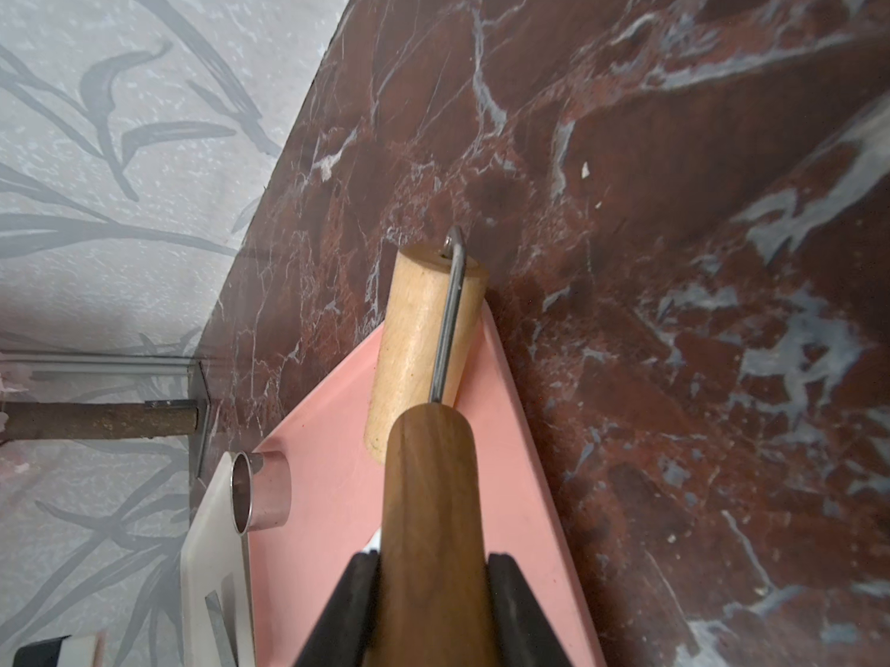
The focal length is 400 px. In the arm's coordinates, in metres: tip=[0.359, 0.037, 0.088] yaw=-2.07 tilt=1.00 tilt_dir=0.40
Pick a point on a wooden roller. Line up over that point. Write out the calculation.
Wooden roller: pixel (409, 342)
Where the gripper would land: (606, 502)
Error right in the image ≈ -0.054 m
Error up in the image ≈ 0.056 m
Image right, in the arm's axes = (cos(yaw), sin(yaw)) = (cos(-2.07), sin(-2.07)) = (-0.479, -0.878)
Image up, in the arm's axes = (-sin(yaw), cos(yaw)) = (0.878, -0.479)
Move = error right · image right + error up · image up = -0.054 · (-0.479, -0.878) + 0.056 · (0.878, -0.479) = (0.075, 0.021) m
Goal = tip + move = (0.359, 0.037) + (0.075, 0.021) = (0.434, 0.058) m
Distance to move = √(0.075² + 0.021²) = 0.078 m
Lined up before the move (within 0.02 m)? 0.078 ≥ 0.02, so no
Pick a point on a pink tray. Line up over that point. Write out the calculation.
Pink tray: pixel (298, 554)
Where the gripper would land: (606, 502)
Error right in the image ≈ -0.279 m
Error up in the image ≈ -0.103 m
Image right, in the arm's axes = (cos(yaw), sin(yaw)) = (cos(-2.07), sin(-2.07)) = (-0.479, -0.878)
Image up, in the arm's axes = (-sin(yaw), cos(yaw)) = (0.878, -0.479)
Move = error right · image right + error up · image up = -0.279 · (-0.479, -0.878) + (-0.103) · (0.878, -0.479) = (0.043, 0.294) m
Goal = tip + move = (0.359, 0.037) + (0.043, 0.294) = (0.402, 0.331) m
Distance to move = √(0.043² + 0.294²) = 0.297 m
Lined up before the move (within 0.02 m)? 0.297 ≥ 0.02, so no
